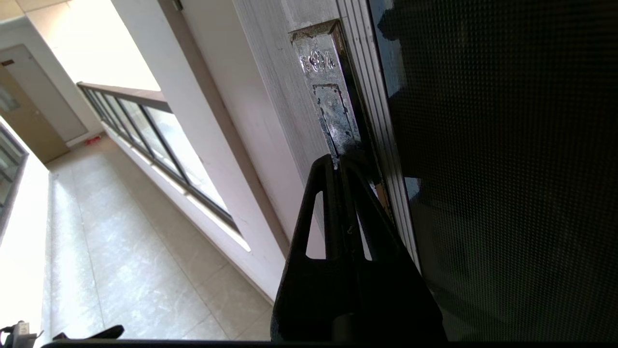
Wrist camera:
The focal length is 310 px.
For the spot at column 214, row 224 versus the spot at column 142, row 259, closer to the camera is the spot at column 214, row 224.
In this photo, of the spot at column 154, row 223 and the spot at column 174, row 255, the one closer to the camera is the spot at column 174, row 255.
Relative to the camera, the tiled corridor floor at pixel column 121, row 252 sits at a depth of 2.90 m.
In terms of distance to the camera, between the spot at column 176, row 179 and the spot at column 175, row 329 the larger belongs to the spot at column 176, row 179.
